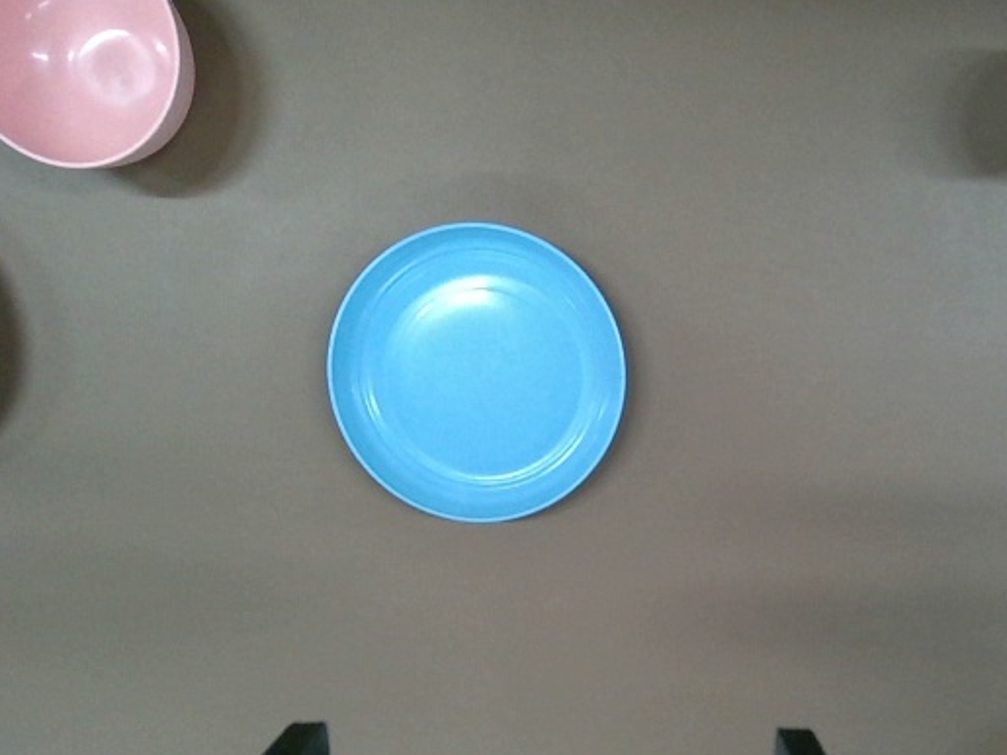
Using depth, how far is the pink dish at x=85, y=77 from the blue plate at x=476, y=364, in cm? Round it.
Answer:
30 centimeters.
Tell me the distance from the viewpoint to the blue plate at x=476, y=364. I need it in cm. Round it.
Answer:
52 centimeters.
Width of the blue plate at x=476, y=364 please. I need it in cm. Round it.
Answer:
20 centimeters.
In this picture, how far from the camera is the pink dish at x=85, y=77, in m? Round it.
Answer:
0.48 meters.
